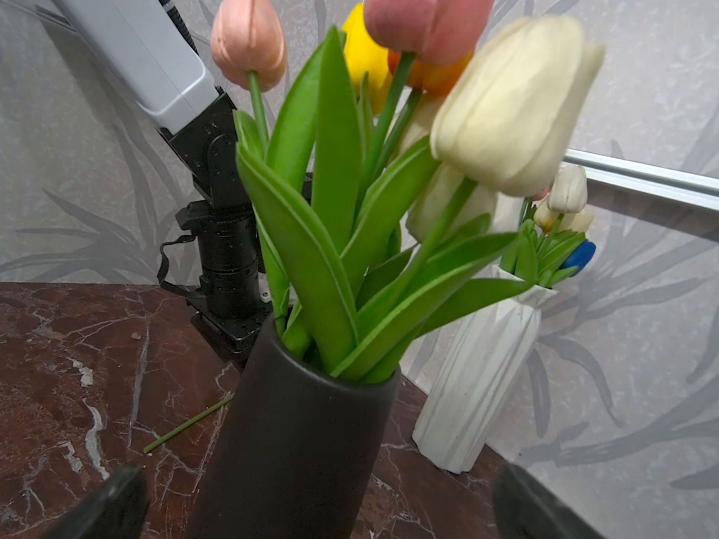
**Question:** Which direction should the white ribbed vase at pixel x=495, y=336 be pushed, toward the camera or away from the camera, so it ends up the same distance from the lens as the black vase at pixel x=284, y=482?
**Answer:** toward the camera

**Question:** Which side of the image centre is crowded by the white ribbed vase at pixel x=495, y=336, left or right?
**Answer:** right

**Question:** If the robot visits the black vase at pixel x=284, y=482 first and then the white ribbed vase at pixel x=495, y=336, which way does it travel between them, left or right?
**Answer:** right

